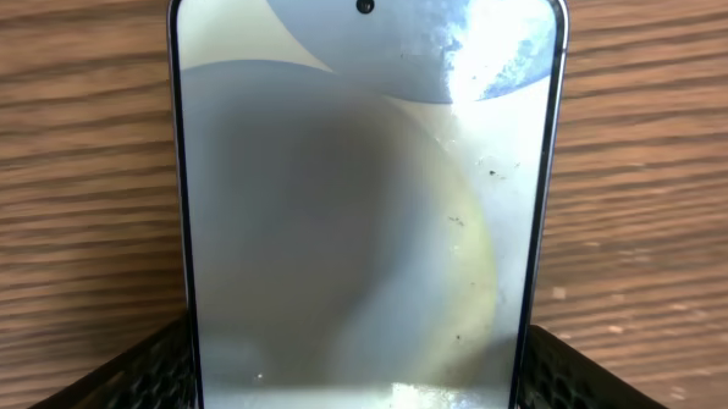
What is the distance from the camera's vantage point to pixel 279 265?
86 millimetres

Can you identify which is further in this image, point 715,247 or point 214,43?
point 715,247

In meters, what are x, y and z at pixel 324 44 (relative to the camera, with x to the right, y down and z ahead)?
(-0.008, -0.031, 0.076)

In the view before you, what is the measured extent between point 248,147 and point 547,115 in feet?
0.197

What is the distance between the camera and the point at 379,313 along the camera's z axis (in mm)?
89

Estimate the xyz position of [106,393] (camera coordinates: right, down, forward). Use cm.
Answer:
(-4.0, 2.9, 6.1)

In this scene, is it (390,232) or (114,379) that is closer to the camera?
(114,379)

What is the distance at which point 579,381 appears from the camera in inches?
2.73

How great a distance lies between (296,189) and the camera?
8.3 cm

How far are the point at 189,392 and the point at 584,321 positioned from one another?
9.8 cm

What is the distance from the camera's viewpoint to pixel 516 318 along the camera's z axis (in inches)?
3.47

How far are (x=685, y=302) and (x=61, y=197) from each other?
156mm

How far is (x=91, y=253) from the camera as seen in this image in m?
0.093

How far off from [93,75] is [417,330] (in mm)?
90

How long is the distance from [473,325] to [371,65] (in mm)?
60

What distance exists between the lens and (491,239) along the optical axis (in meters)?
0.084

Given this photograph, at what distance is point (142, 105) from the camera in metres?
0.086

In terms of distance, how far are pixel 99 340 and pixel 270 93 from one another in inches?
2.98

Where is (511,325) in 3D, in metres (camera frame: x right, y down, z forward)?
(0.033, 0.027, 0.088)

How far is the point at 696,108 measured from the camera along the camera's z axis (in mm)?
91

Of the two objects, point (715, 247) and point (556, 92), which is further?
point (715, 247)
